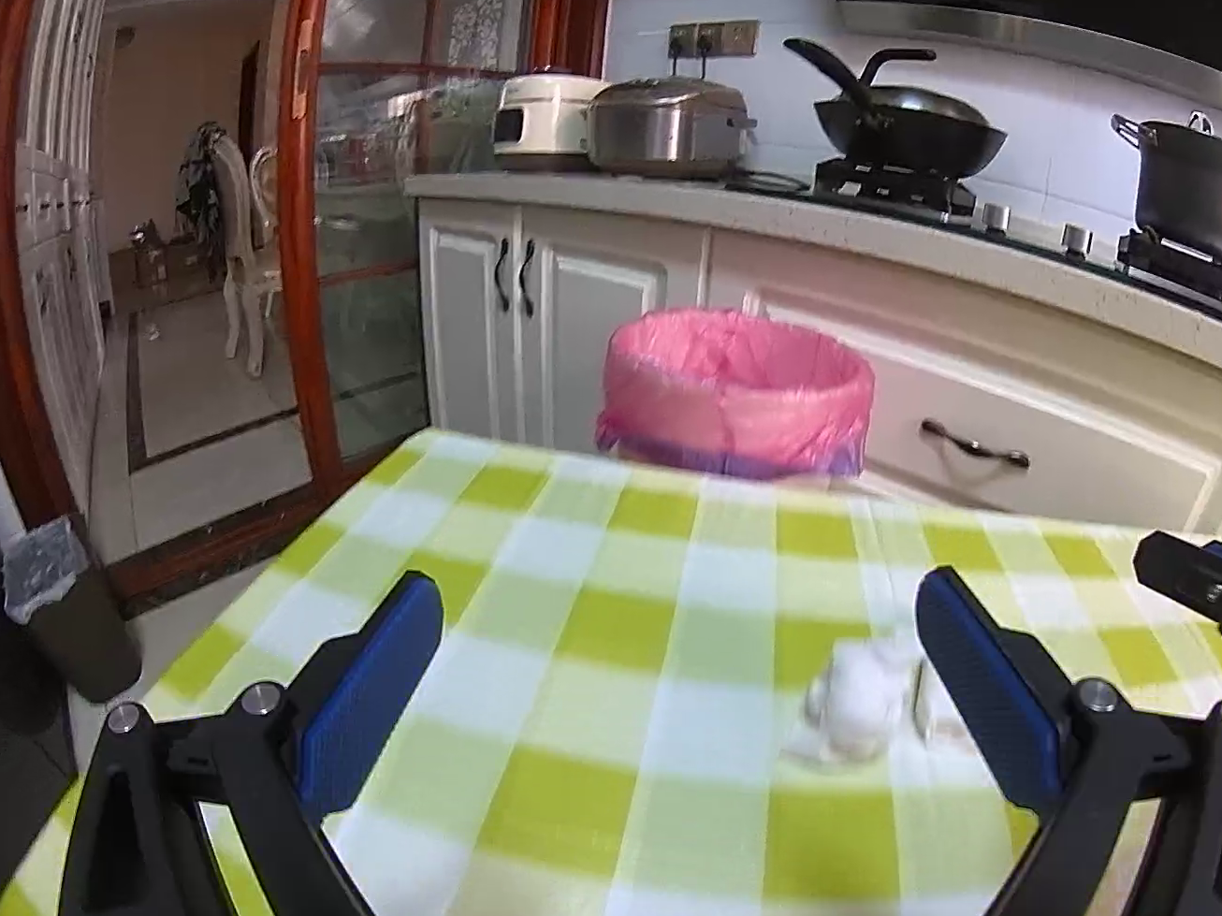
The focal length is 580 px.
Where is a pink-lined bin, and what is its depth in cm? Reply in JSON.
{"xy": [739, 394], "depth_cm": 42.6}
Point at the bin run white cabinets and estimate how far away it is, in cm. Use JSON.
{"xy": [1011, 399], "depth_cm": 52.1}
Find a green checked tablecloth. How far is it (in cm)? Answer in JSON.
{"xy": [589, 642], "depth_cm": 28.1}
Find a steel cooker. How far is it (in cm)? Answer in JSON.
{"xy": [669, 127], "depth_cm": 95.4}
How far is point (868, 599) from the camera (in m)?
0.326
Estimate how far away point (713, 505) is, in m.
0.408
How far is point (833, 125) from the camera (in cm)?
74.0
